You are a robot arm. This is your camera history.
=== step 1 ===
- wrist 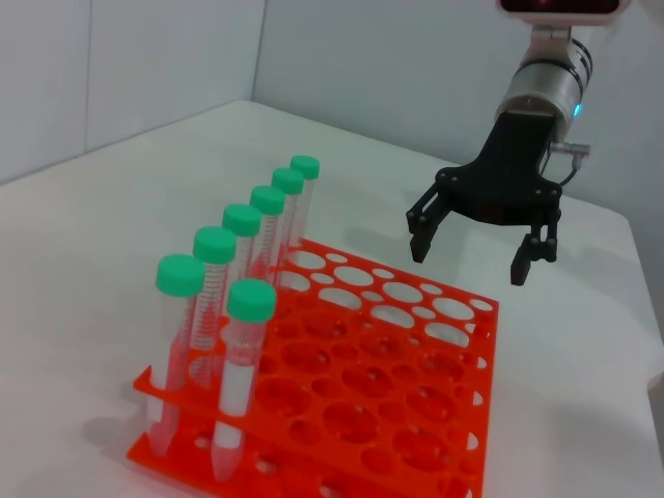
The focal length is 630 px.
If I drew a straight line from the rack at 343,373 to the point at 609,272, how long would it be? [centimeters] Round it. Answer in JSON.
{"answer_cm": 45}
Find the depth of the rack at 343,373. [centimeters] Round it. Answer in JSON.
{"answer_cm": 34}
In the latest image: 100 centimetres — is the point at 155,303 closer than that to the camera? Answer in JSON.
{"answer": true}
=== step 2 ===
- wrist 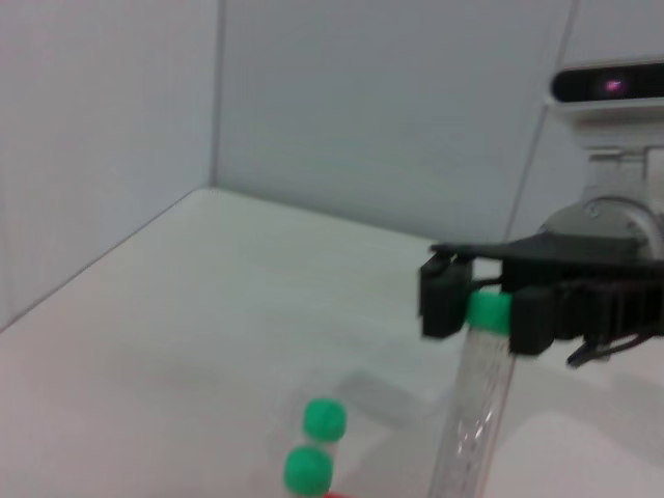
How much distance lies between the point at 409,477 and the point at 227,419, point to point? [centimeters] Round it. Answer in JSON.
{"answer_cm": 13}
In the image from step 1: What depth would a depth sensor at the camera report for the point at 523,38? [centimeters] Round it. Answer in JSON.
{"answer_cm": 84}
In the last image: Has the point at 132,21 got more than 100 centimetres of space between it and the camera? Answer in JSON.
{"answer": false}
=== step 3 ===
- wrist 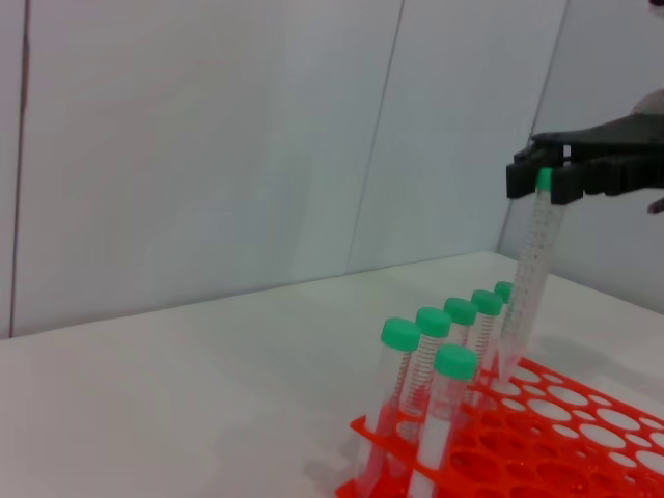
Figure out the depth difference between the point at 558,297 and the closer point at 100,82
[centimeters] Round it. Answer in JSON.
{"answer_cm": 39}
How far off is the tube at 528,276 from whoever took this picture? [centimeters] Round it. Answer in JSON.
{"answer_cm": 43}
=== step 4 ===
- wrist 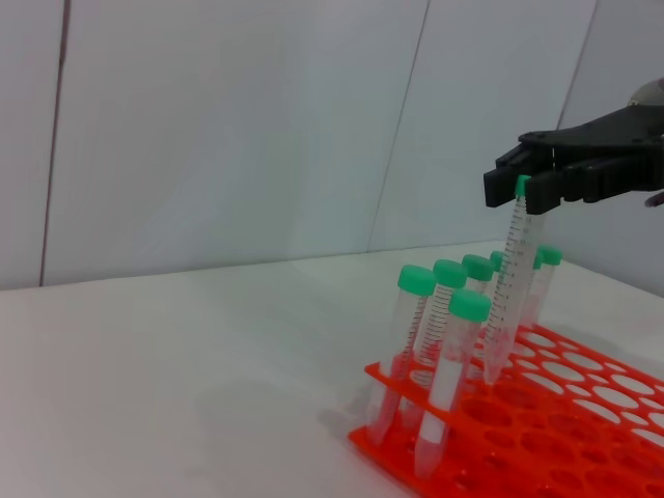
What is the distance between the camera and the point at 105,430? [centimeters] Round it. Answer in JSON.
{"answer_cm": 36}
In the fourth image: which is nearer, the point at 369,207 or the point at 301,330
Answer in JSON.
{"answer": "point at 301,330"}
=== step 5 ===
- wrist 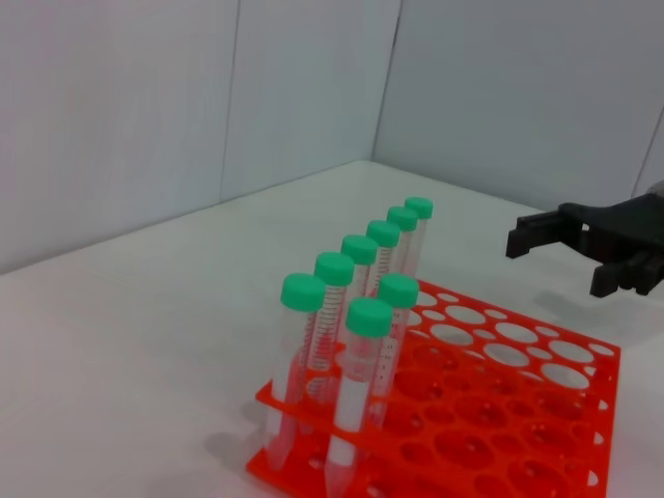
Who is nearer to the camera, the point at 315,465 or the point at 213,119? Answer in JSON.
{"answer": "point at 315,465"}
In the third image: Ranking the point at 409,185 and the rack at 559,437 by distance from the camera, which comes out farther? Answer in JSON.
{"answer": "point at 409,185"}
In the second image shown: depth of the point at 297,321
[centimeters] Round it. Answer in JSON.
{"answer_cm": 57}
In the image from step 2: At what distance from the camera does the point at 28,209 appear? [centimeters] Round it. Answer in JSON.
{"answer_cm": 49}
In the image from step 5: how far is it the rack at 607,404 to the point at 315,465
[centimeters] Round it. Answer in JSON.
{"answer_cm": 17}
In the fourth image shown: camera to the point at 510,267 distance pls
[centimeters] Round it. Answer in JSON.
{"answer_cm": 37}
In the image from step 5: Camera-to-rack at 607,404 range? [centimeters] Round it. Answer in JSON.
{"answer_cm": 37}
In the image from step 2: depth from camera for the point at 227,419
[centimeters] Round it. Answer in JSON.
{"answer_cm": 45}
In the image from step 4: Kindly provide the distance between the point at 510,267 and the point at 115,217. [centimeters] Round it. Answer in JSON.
{"answer_cm": 34}
